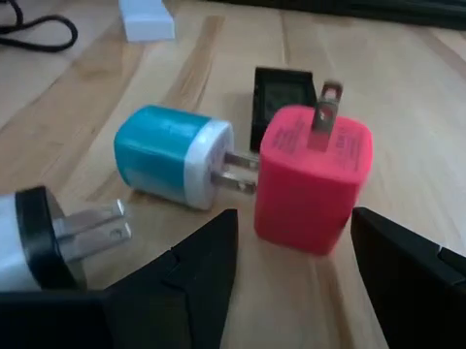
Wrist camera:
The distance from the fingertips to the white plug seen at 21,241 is 0.078 metres.
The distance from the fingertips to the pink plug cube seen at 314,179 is 0.026 metres.
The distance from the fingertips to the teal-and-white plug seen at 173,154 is 0.050 metres.
